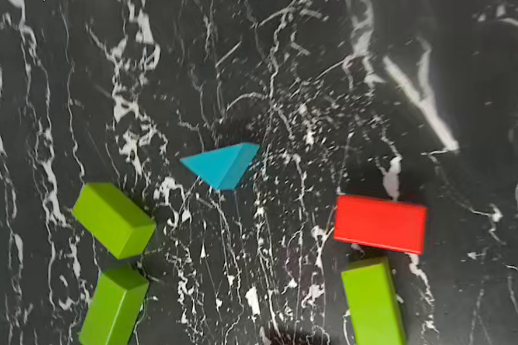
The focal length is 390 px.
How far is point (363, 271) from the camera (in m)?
0.26
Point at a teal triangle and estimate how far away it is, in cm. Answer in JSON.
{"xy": [219, 167], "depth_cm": 29.3}
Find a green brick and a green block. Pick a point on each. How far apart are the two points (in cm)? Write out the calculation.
Green brick: pixel (121, 286), depth ≈ 31.9 cm
Green block: pixel (367, 279), depth ≈ 25.8 cm
Difference in the image plane ≈ 19.1 cm
Depth difference = 31.9 - 25.8 = 6.1 cm
Total distance = √(difference in the image plane² + depth difference²) = √(19.1² + 6.1²) = 20.1 cm
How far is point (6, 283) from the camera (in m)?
0.40
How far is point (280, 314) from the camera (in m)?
0.31
